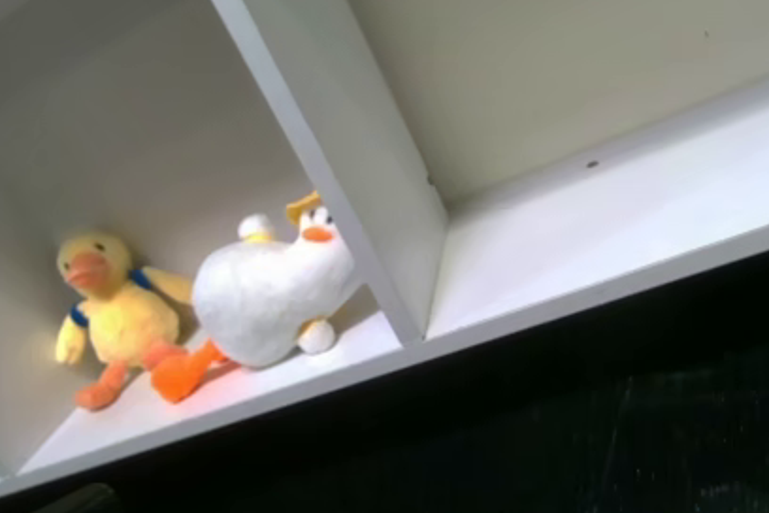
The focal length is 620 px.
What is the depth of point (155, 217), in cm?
49.1
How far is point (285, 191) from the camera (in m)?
0.47
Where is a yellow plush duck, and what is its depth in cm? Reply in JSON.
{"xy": [123, 315], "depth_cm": 46.3}
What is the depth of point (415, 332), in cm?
32.4
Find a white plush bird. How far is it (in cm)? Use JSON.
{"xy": [274, 285], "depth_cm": 34.9}
